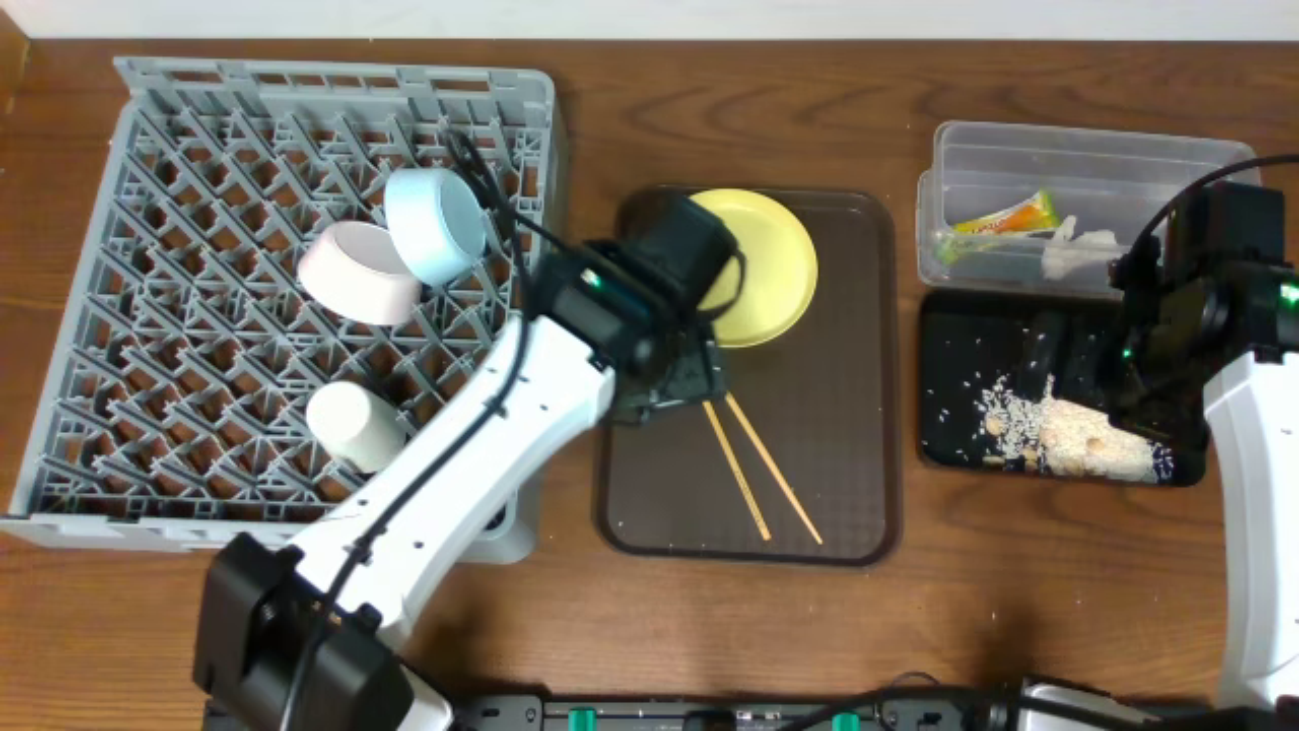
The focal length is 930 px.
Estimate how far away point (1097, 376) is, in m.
0.649
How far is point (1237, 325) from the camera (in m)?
0.477
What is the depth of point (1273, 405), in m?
0.454
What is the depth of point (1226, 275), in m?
0.497
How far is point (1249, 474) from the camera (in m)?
0.459
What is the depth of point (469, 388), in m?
0.472
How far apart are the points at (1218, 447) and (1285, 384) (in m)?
0.048
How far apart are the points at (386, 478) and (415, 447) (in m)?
0.020
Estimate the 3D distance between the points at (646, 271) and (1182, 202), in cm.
34.2
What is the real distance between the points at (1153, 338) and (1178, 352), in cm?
6.0
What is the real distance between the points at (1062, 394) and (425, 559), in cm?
45.7
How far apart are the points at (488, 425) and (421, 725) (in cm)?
29.4
